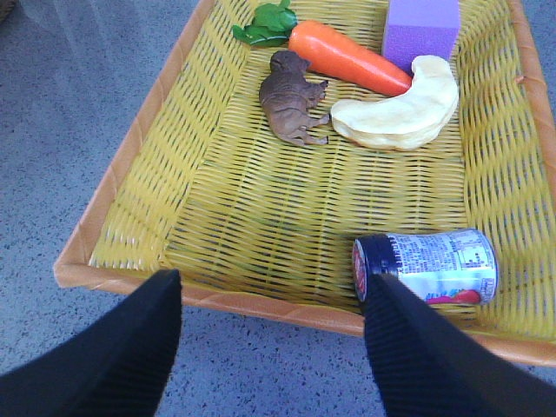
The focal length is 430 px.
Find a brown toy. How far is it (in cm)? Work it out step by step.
Pixel: (287, 95)
Endpoints: (259, 99), (324, 96)
Size in pixels = sqrt((324 - 259)^2 + (99 - 96)^2) = 65 px
True size: about 5.8 cm
Distance from the camera = focal length * true size / size in pixels = 430 * 5.8 / 65 = 38.4 cm
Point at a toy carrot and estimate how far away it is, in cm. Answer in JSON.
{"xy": [334, 56], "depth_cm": 39.3}
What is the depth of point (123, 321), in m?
0.084
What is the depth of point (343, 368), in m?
0.273
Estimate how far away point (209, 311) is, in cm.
29.5
